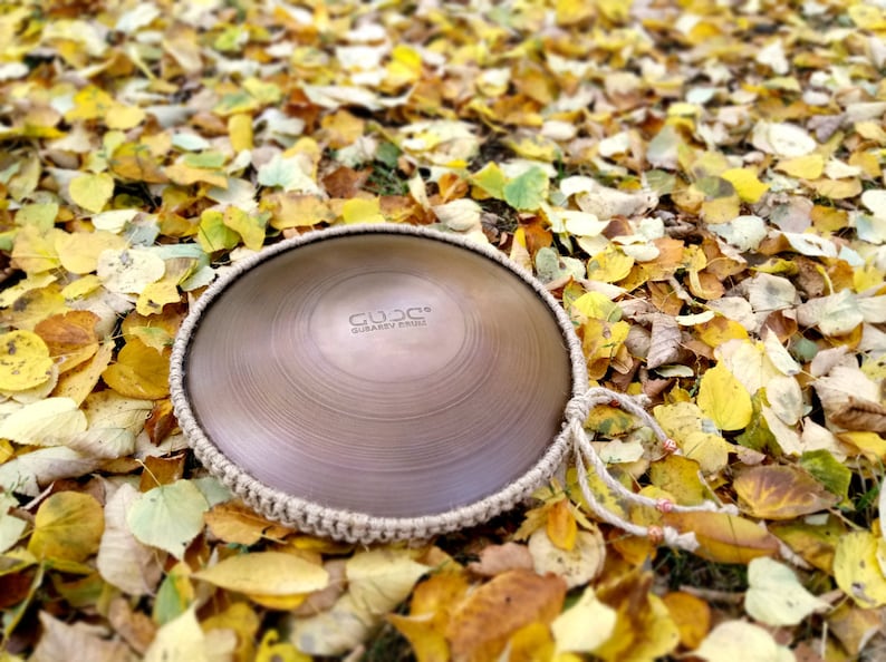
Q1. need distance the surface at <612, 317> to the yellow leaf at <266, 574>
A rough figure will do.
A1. 37 cm

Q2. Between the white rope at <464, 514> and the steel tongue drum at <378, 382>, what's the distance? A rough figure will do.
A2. 12 cm

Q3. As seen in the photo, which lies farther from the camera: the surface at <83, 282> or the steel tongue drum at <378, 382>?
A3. the surface at <83, 282>

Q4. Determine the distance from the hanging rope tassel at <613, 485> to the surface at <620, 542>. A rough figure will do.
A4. 4 cm

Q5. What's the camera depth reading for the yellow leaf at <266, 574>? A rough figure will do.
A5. 67 cm

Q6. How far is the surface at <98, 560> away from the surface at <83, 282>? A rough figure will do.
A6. 28 cm

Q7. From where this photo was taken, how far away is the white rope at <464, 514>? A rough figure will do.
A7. 67 cm

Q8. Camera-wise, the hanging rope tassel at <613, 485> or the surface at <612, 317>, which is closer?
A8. the hanging rope tassel at <613, 485>

